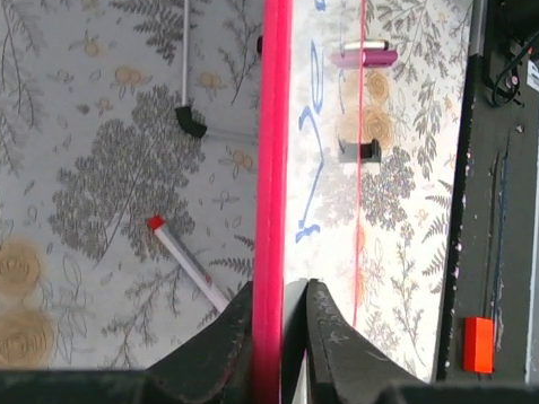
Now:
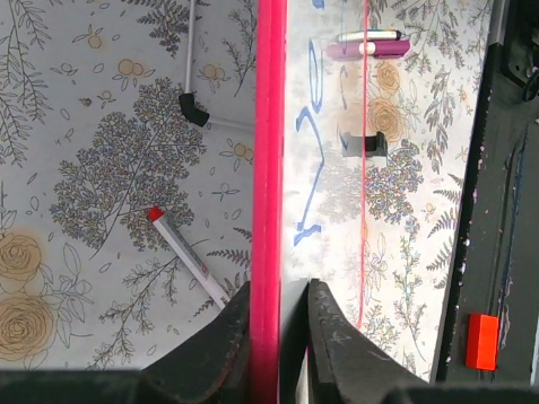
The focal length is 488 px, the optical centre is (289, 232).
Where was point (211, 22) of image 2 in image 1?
[206, 30]
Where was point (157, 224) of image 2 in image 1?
[159, 232]
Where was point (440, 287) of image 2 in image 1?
[435, 292]
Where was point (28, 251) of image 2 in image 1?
[27, 263]
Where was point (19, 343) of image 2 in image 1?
[18, 360]
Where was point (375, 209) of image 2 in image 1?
[371, 215]
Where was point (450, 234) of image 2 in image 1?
[442, 239]
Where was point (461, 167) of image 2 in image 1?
[450, 173]
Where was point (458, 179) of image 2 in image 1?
[447, 186]
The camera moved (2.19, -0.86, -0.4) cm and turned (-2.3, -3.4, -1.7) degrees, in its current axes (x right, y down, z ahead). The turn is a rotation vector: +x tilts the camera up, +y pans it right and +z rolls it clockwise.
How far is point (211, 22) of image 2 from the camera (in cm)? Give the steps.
In image 1: (206, 30)
Lens distortion: small
With the camera's turn undone = (206, 30) rotated by (2.3, 3.4, 1.7) degrees = (241, 6)
Disparity in x = 241 − 211 = 30 px
Pixels from centre = 241 − 289 = -48 px
Depth = (focal length × move right − pixels from centre × move ahead) / disparity = (488 × 2.19 − (-48) × (-0.4)) / 30 = (1068.72 − 19.2) / 30 = 1049.52 / 30 = 35.0 cm
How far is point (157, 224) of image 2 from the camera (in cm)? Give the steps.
In image 1: (159, 232)
Lens distortion: small
With the camera's turn undone = (159, 232) rotated by (2.3, 3.4, 1.7) degrees = (190, 209)
Disparity in x = 190 − 157 = 33 px
Pixels from centre = 190 − 289 = -99 px
Depth = (focal length × move right − pixels from centre × move ahead) / disparity = (488 × 2.19 − (-99) × (-0.4)) / 33 = (1068.72 − 39.6) / 33 = 1029.12 / 33 = 31.2 cm
